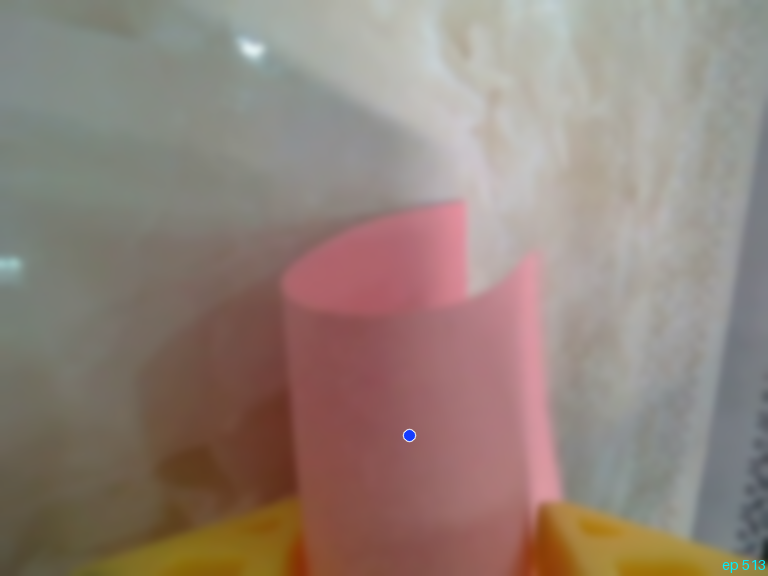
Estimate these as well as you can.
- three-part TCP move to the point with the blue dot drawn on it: left by 3 mm, up by 29 mm, back by 12 mm
